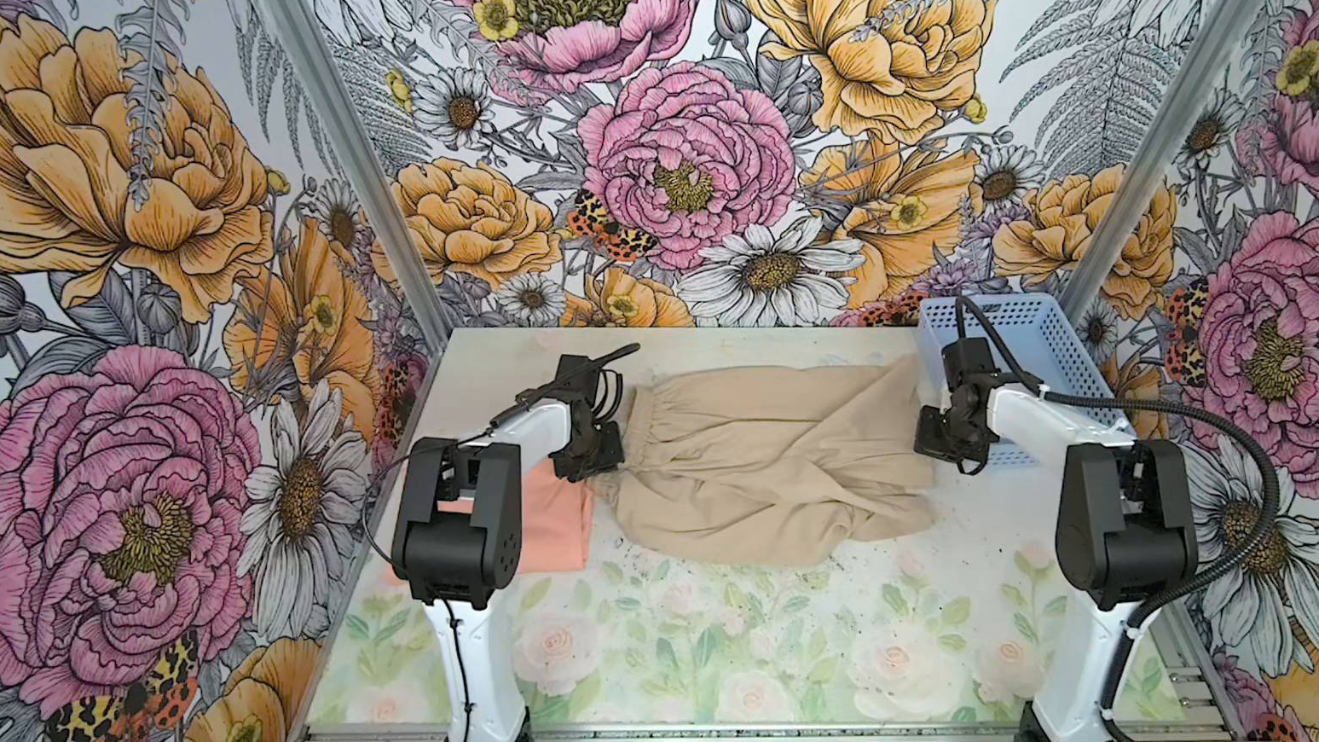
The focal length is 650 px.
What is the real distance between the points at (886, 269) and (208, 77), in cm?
98.1
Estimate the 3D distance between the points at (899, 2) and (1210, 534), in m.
0.84
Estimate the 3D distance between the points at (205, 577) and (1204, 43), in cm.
138.0
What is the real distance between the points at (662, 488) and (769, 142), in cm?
55.0
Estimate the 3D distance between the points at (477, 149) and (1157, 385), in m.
1.11
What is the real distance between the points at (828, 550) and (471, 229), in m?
0.79
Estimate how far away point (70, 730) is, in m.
0.56
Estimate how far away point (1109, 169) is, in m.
1.02
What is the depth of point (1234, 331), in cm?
85.8
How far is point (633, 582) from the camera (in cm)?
92.3
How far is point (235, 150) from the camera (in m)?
0.75
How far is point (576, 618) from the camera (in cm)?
89.2
